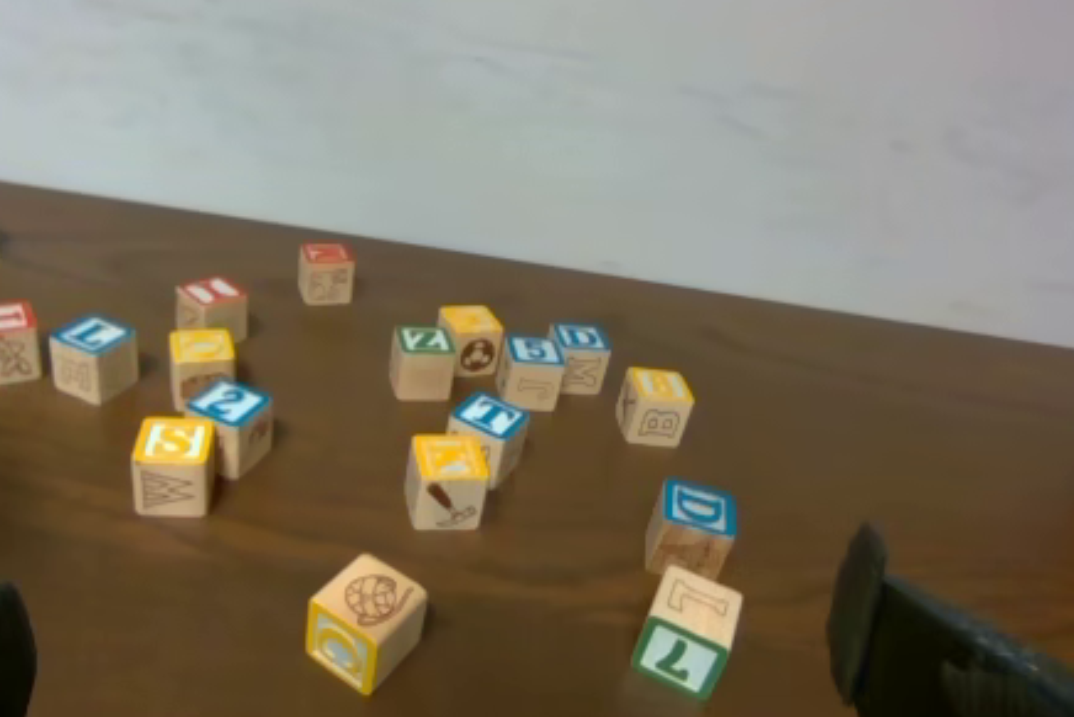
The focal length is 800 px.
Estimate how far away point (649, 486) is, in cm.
39.8
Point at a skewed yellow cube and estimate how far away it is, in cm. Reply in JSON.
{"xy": [171, 464], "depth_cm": 32.2}
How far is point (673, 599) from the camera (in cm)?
29.0
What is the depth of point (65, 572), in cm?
30.4
